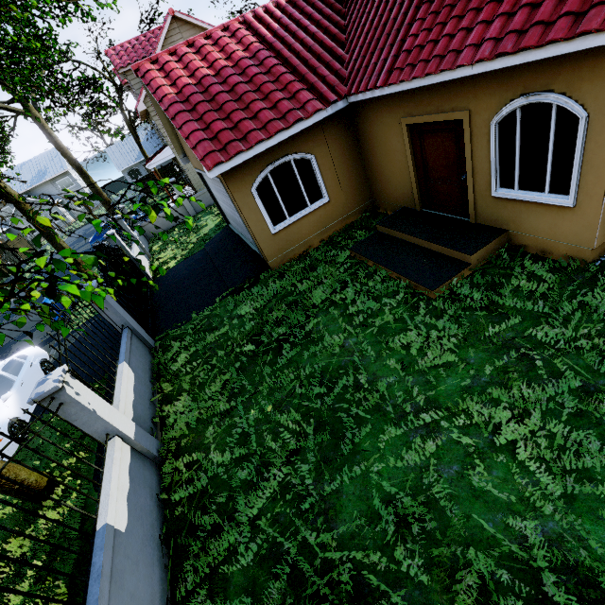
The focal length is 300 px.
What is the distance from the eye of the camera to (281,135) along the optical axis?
724 cm

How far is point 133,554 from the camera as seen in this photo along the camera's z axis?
388cm

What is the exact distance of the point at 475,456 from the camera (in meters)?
3.58

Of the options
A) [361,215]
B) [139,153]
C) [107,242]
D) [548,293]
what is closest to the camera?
[548,293]

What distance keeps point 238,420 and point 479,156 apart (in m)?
6.55

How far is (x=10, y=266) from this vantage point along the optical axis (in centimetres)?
271

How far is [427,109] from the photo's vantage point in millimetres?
6039

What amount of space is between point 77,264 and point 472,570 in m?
17.7

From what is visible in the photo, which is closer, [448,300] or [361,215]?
[448,300]

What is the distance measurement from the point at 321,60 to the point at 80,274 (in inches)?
313

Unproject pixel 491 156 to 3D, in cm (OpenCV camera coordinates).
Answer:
(337, -261, 541)

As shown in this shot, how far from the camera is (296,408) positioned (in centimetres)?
547

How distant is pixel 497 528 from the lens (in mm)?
3201

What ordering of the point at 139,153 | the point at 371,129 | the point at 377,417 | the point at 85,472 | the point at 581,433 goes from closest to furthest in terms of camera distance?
1. the point at 581,433
2. the point at 377,417
3. the point at 85,472
4. the point at 371,129
5. the point at 139,153

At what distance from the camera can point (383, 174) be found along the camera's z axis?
332 inches

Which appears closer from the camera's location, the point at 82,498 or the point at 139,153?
the point at 82,498

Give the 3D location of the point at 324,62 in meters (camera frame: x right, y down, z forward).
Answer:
(0.58, -6.23, 7.86)

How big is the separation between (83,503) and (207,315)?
4873 millimetres

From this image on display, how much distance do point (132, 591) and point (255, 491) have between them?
1761mm

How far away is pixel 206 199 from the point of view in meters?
19.2

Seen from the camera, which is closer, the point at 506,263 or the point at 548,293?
the point at 548,293

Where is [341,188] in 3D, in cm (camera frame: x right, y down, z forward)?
(117, -339, 902)

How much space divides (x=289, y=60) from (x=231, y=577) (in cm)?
1067
